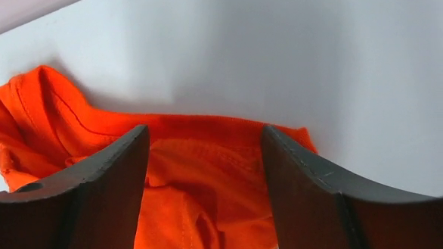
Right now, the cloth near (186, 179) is 2.5 cm from the gripper tips.
